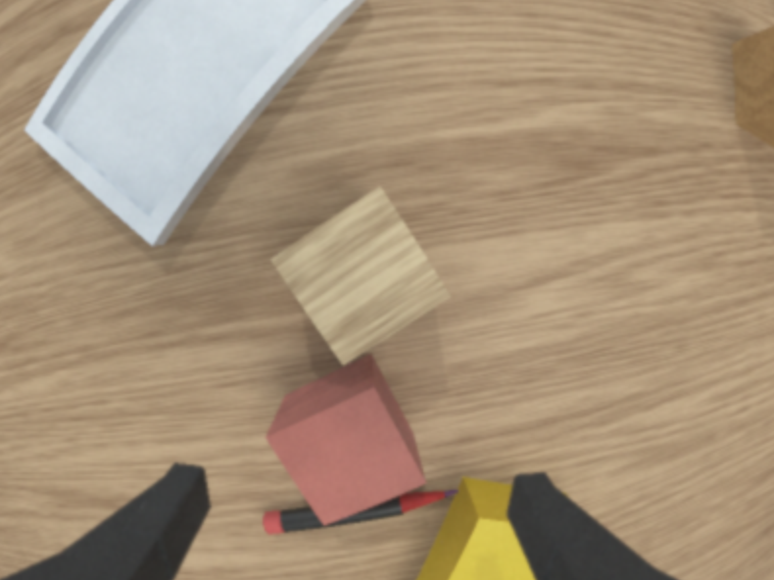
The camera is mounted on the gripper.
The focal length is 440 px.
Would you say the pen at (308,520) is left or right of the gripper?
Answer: left
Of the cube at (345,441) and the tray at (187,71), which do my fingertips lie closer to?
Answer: cube
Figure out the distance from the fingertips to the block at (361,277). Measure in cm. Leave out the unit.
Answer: 6.3
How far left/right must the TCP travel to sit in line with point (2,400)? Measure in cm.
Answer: left 19.0
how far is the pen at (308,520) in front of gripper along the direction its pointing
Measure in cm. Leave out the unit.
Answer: 7.5
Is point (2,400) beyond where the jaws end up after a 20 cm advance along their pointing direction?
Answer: No
